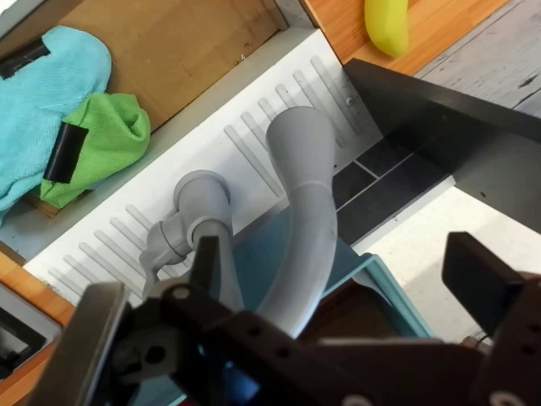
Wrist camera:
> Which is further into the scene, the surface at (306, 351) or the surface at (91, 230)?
surface at (91, 230)
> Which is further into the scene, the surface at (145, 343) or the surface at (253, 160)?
surface at (253, 160)
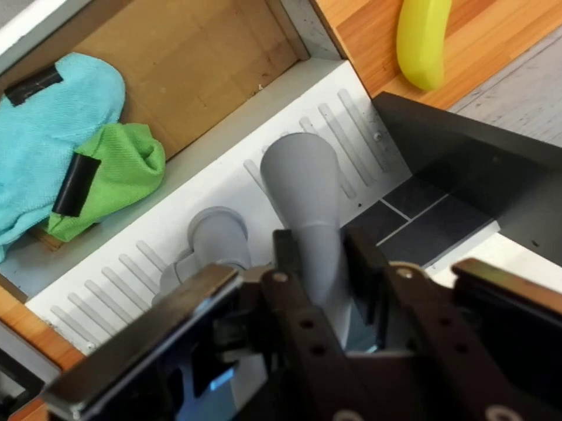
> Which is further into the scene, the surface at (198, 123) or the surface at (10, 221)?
surface at (198, 123)
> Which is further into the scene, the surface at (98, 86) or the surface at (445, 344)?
surface at (98, 86)
